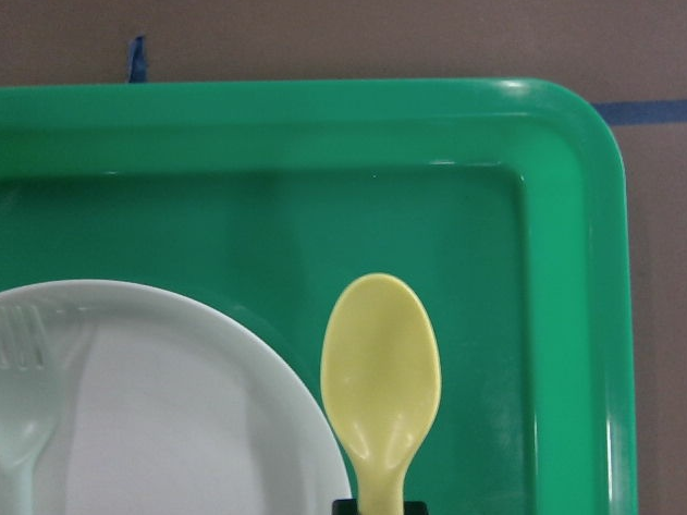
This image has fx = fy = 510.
Can you tell how far the surface at x=439, y=174 is from the camera? [centimetres] Format: JSON Answer: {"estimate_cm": 20.1}
Estimate the real-world distance between the surface at x=126, y=352 and the surface at x=193, y=19. [centimetres] Format: JSON Answer: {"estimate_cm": 13.1}
Depth of the surface at x=126, y=352 from the viewer? [centimetres] Format: JSON Answer: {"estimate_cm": 18.4}
How far does the camera sit from the surface at x=34, y=222? [centimetres] Format: JSON Answer: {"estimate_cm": 19.0}
Is the surface at x=269, y=357 more distant from the camera than 10 cm? Format: JSON Answer: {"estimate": true}
